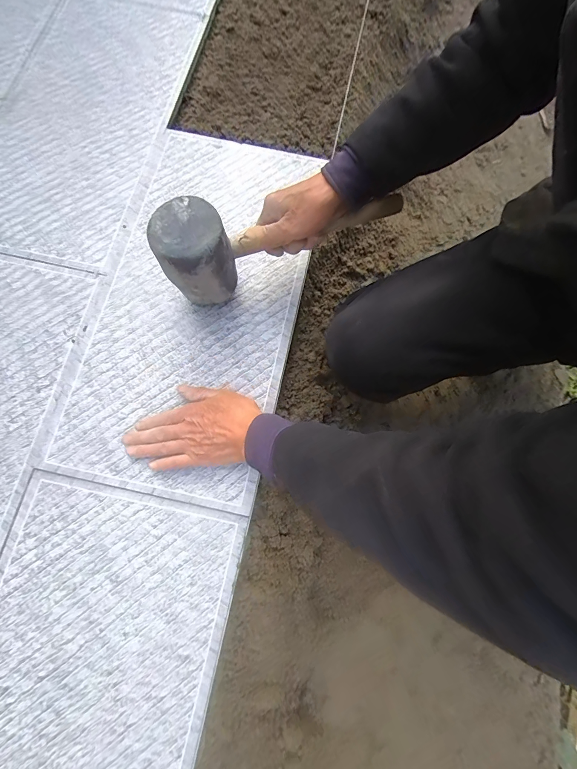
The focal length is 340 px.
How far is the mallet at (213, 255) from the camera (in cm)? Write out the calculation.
Edge pixels: (152, 213), (400, 212)
Actual size ≈ 33.4 cm
Size in pixels = sqrt((400 - 152)^2 + (213 - 212)^2) = 248 px
Depth = focal length * actual size / size in pixels = 340 * 33.4 / 248 = 45.8 cm
